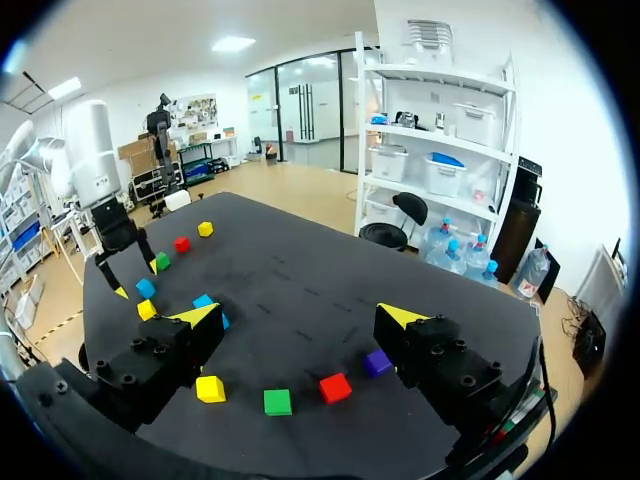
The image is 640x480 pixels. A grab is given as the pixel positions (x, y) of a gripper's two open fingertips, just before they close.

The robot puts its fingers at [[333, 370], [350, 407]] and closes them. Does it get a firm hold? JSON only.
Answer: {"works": true}

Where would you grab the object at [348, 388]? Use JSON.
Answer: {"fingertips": [[314, 399], [352, 383]]}

